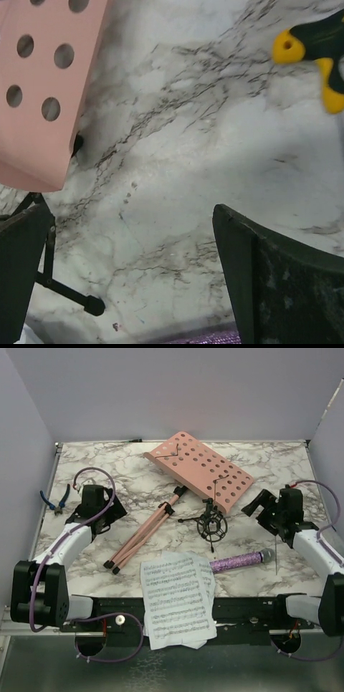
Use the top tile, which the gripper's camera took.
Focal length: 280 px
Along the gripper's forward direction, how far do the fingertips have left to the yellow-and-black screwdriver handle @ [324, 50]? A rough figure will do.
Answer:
3 inches in the pointing direction.
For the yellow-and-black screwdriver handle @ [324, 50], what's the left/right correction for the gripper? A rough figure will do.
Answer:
I'd say 4 inches right.
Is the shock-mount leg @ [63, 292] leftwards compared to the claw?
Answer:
yes
